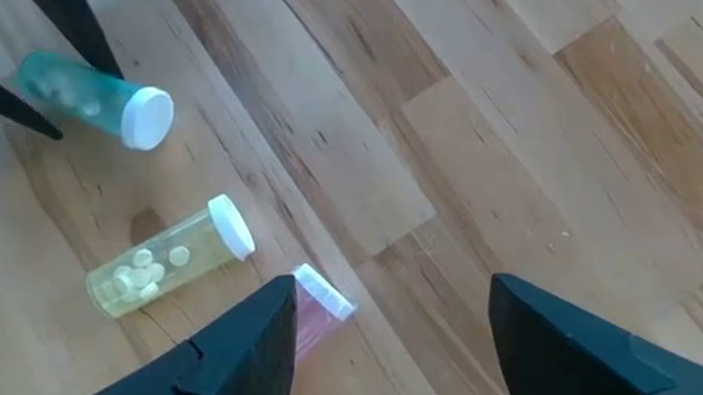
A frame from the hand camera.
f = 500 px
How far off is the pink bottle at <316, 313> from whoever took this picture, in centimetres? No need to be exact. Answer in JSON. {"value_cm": 21}
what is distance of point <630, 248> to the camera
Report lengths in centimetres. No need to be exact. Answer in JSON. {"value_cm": 22}
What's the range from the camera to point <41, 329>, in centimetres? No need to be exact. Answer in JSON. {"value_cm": 21}
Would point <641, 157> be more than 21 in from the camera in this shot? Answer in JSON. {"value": false}
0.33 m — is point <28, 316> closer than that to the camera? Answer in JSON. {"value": true}
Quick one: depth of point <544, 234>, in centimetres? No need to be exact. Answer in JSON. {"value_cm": 22}
